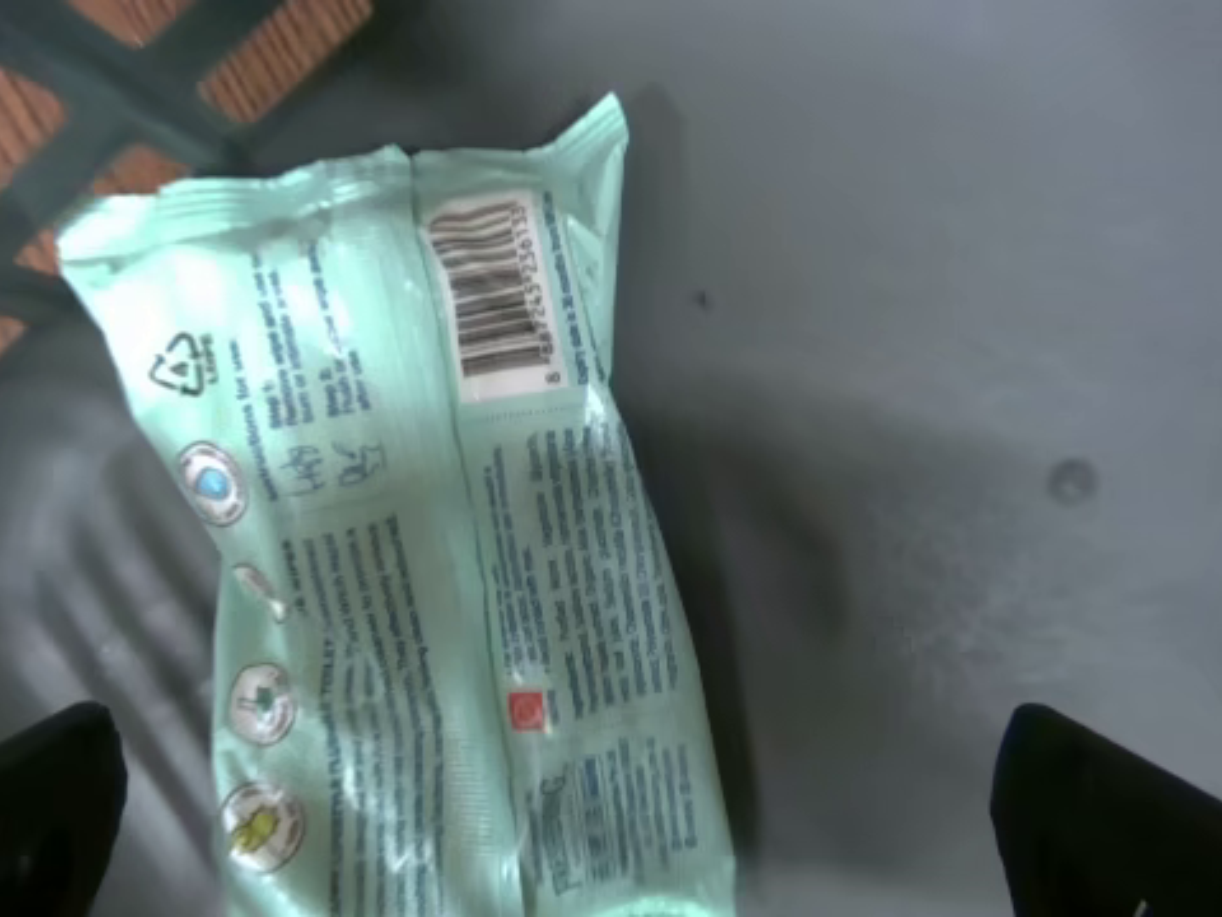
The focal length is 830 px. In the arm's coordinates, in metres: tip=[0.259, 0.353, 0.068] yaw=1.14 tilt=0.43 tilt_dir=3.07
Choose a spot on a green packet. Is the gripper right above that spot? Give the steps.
Green packet: pixel (352, 309)
Spot straight below the gripper: (564, 690)
Gap right in the picture ≈ -0.029 m
Gap up in the picture ≈ 0.054 m
Picture right, in the arm's axes = (cos(yaw), sin(yaw)) = (cos(1.14), sin(1.14)) = (0.418, 0.909)
Picture up, in the arm's axes = (-sin(yaw), cos(yaw)) = (-0.909, 0.418)
Move = gap right * picture right + gap up * picture up = -0.029 * (0.418, 0.909) + 0.054 * (-0.909, 0.418) = (-0.061, -0.004) m
Target = tip + move = (0.259, 0.353) + (-0.061, -0.004) = (0.198, 0.349) m
Distance to move = sqrt((-0.061)^2 + (-0.004)^2) = 0.061 m
Lined up (within 0.02 m)? 0.061 >= 0.02, so no
